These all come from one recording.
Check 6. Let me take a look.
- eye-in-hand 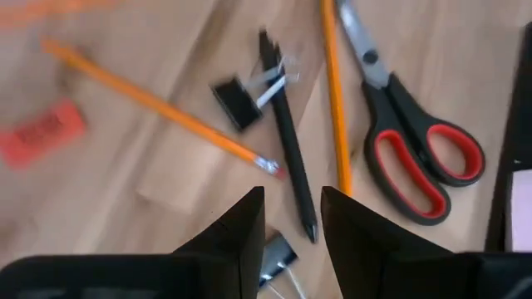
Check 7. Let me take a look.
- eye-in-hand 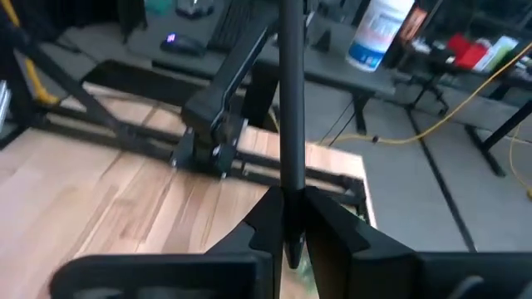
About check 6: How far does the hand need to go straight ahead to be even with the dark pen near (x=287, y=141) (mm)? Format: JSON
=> {"estimate_mm": 65}
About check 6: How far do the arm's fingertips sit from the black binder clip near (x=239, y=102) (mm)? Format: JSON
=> {"estimate_mm": 81}
